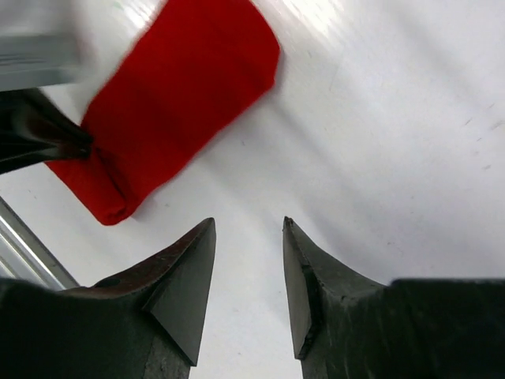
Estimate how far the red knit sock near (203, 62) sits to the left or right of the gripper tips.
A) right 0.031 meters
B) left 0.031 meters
B
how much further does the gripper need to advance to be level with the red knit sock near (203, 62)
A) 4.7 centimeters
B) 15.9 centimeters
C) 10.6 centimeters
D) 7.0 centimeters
C
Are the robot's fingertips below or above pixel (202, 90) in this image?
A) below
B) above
A
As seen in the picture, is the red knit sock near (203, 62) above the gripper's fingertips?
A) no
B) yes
B
